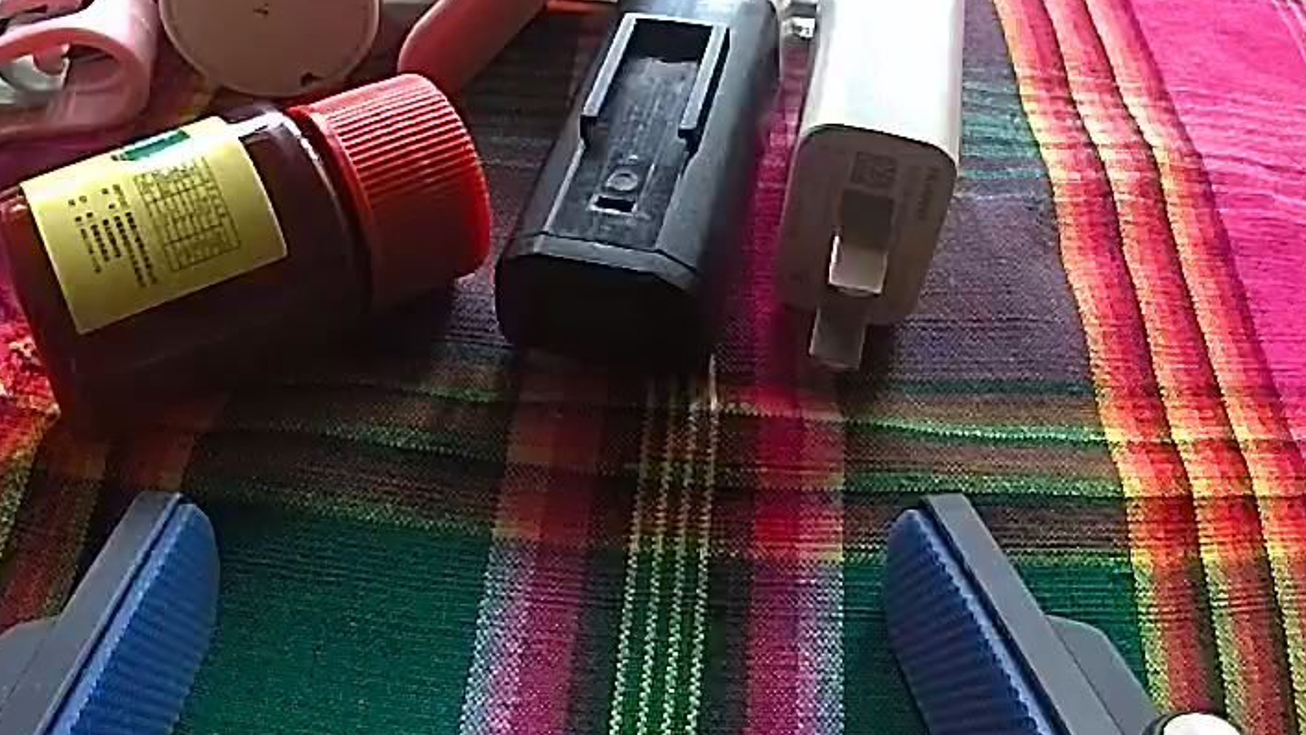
Could you check if the red cap @ (405, 185) is to the left or right of the black battery holder @ (643, 168) in this image?
1. left 2. right
1
Can you tell me if the pink clip is right or left of the black battery holder @ (643, 168) in this shot?
1. right 2. left
2
quick one: in the image, would the red cap @ (405, 185) go down or up to get to the pink clip?
1. down 2. up
2
Which side of the image should the white charger move toward to become horizontally centred?
1. right 2. left
2
